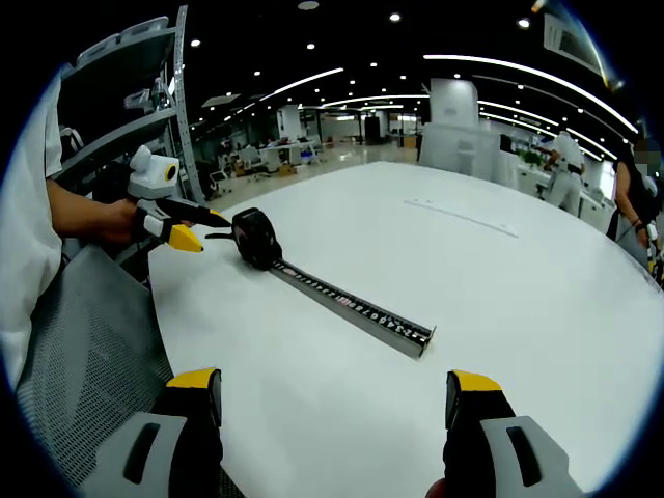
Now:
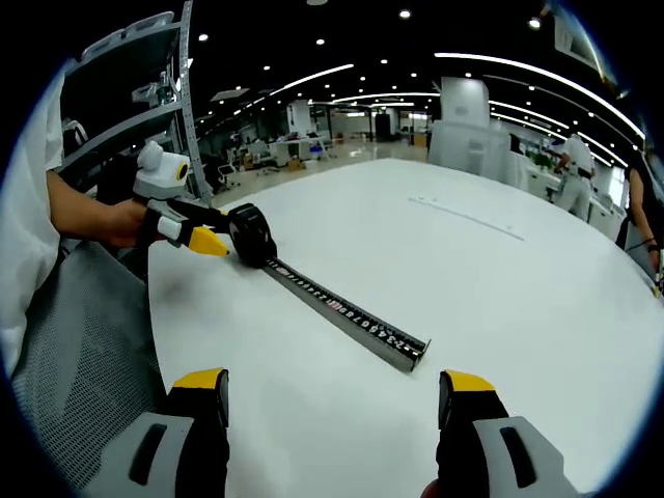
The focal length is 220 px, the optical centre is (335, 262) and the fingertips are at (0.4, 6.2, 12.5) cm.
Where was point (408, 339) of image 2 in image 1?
[415, 327]
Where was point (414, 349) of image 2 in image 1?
[421, 335]
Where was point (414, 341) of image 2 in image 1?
[421, 329]
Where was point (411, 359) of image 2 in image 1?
[419, 345]
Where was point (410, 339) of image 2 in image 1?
[417, 327]
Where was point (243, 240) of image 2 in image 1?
[248, 243]
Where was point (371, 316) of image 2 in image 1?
[380, 309]
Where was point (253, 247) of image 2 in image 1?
[258, 250]
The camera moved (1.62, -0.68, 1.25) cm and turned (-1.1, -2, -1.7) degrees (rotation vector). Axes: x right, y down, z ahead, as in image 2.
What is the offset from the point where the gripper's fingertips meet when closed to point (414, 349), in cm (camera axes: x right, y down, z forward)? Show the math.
Match in image 1: (421, 335)
Lens distortion: small
With the camera's turn undone = (421, 335) rotated by (1.1, 2, 1.7) degrees = (427, 334)
Disparity in y = 334 − 349 = -15 px
Pixels from centre = 334 − 262 = 72 px
Depth = (focal length × move down − pixels from centre × move ahead) ÷ disparity = (220 × (-0.68) − 72 × 1.25) ÷ (-15) = (-149.6 − 90) ÷ (-15) = -239.6 ÷ (-15) = 16.0 cm
Right of the camera ≈ 6.4 cm
Down from the camera ≈ 7.0 cm
Offset = (right, down, depth) − fingertips = (6.4, 7.0, 16.0) − (0.4, 6.2, 12.5) = (6.0, 0.8, 3.5) cm
Between the fingers? no
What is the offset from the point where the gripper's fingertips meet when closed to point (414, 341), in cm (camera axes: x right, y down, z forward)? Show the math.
Match in image 1: (421, 329)
Lens distortion: small
With the camera's turn undone = (421, 329) rotated by (1.1, 2, 1.7) degrees = (427, 328)
Disparity in x = 427 − 414 = 13 px
Pixels from centre = 427 − 335 = 92 px
Depth = (focal length × move right − pixels from centre × move ahead) ÷ disparity = (220 × 1.62 − 92 × 1.25) ÷ 13 = (356.4 − 115) ÷ 13 = 241.4 ÷ 13 = 18.6 cm
Right of the camera ≈ 7.3 cm
Down from the camera ≈ 7.4 cm
Offset = (right, down, depth) − fingertips = (7.3, 7.4, 18.6) − (0.4, 6.2, 12.5) = (6.9, 1.2, 6.1) cm
Between the fingers? no
